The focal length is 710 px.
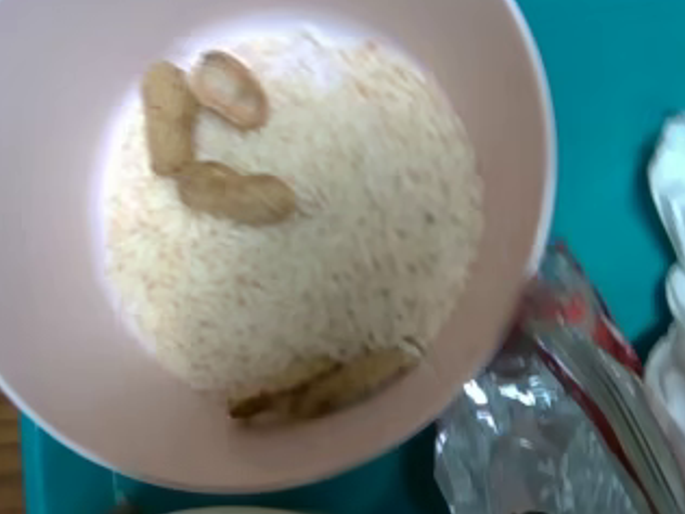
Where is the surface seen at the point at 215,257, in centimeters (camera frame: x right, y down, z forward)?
(-3.0, 0.0, 16.7)

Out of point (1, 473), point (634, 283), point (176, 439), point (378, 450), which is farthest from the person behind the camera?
point (1, 473)

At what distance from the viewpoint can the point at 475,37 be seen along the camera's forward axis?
137 millimetres

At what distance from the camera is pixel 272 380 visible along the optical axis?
15.6 centimetres

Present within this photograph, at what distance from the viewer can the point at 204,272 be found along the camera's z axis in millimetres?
167

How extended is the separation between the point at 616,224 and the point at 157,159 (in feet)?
0.356

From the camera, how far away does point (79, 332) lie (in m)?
0.158

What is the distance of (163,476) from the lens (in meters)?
0.126

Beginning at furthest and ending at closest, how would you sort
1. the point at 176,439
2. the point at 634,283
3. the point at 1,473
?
the point at 1,473, the point at 634,283, the point at 176,439

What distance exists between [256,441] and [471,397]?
48 millimetres

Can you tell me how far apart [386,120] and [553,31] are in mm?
47

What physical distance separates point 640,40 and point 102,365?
14.5 cm

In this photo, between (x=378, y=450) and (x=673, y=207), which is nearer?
(x=378, y=450)

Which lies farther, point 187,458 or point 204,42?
point 204,42

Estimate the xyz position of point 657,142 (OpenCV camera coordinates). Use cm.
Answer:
(7.3, -2.6, 16.4)

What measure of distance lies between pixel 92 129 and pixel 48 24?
0.028 metres

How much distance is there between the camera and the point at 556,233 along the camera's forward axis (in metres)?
0.165

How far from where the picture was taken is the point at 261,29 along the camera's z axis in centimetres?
17.5

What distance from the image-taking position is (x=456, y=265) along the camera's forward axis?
152 mm

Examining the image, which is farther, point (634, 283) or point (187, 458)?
point (634, 283)

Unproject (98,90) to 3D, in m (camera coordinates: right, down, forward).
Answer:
(-0.057, -0.039, 0.167)

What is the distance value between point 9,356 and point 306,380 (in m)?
0.060

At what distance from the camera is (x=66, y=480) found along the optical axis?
0.170 metres
